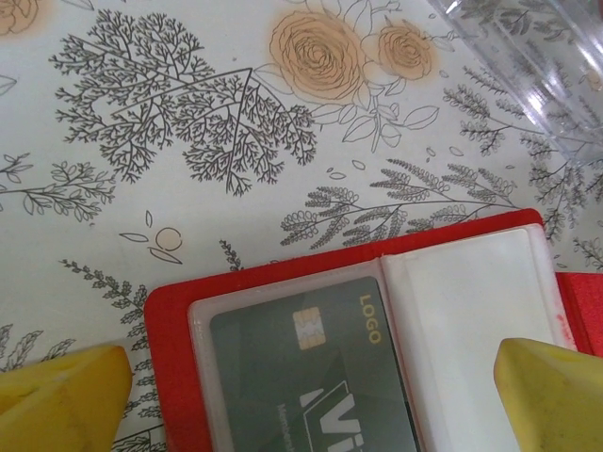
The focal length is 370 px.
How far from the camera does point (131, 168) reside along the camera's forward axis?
11.1 centimetres

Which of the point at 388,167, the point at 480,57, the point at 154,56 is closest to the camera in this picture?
the point at 154,56

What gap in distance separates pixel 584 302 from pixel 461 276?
61 millimetres

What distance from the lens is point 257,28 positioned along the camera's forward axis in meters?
0.136

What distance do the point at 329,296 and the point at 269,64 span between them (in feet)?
0.284

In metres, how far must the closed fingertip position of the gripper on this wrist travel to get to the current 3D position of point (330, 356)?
0.017

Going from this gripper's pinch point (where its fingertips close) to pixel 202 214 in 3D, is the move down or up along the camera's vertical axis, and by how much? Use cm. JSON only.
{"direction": "up", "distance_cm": 3.8}

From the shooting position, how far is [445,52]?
0.543 feet

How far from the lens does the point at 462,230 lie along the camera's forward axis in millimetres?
143

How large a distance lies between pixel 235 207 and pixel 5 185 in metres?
0.063

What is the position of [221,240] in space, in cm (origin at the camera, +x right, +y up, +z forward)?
(-2.6, -0.4, 11.6)

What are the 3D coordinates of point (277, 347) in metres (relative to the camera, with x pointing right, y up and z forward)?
(-0.008, -0.035, 0.105)

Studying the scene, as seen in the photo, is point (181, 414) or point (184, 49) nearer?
point (181, 414)

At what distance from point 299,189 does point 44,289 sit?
0.080m

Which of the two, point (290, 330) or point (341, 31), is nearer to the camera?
point (290, 330)

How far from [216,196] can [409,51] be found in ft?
0.352

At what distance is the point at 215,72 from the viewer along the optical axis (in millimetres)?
127

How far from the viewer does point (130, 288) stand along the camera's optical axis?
0.342ft

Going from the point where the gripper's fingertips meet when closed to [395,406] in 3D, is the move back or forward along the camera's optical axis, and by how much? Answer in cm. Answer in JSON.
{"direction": "forward", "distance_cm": 1.9}

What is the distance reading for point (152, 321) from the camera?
101 mm

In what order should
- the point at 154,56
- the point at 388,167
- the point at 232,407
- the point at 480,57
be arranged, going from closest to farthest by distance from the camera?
the point at 232,407, the point at 154,56, the point at 388,167, the point at 480,57

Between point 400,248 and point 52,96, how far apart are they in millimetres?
122

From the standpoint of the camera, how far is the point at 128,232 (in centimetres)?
10.7

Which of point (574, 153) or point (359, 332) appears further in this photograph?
point (574, 153)

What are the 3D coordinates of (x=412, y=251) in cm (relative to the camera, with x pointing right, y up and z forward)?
(3.8, -0.9, 13.0)

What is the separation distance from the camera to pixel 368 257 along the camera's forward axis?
124 millimetres

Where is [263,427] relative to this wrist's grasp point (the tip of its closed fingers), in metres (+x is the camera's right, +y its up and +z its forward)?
(-0.013, -0.021, 0.006)
